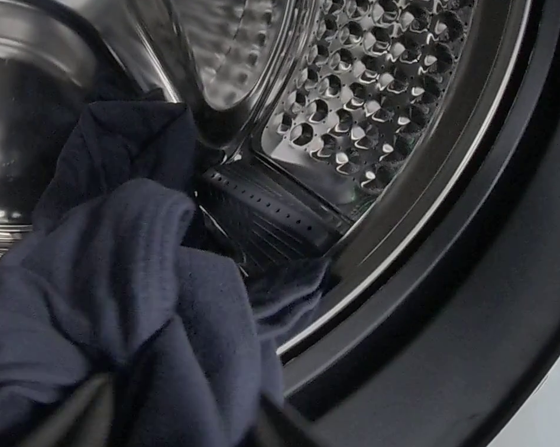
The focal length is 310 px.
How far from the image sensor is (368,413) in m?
0.10

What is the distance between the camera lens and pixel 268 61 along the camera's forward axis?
0.32m

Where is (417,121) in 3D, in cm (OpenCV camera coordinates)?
(11.5, -8.0, 24.8)

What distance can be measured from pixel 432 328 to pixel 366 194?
0.539ft

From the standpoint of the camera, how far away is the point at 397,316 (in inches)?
4.84

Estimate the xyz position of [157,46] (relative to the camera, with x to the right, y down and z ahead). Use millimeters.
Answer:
(-87, -142, 207)

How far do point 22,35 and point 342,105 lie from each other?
275mm

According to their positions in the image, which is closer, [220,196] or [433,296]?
[433,296]

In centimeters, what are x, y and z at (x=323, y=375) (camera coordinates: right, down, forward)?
(1.9, 5.6, 11.1)

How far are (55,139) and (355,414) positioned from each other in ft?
0.87

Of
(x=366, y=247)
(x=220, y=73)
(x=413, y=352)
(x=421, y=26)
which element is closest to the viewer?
(x=413, y=352)

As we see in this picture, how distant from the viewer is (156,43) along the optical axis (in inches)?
8.05

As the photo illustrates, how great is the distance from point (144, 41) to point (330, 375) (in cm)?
24.2

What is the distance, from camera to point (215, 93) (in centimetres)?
29.5

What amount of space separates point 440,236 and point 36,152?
10.85 inches

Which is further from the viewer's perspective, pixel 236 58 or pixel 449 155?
pixel 236 58

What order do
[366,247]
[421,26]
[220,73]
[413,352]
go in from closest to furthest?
[413,352]
[366,247]
[421,26]
[220,73]

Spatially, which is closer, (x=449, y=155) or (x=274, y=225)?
(x=449, y=155)

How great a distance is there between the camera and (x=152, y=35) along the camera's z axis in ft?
0.65

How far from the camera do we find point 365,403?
107 mm

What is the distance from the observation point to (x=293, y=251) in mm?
235

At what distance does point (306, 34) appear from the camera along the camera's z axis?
0.30 m

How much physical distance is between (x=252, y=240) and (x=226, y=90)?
162 millimetres
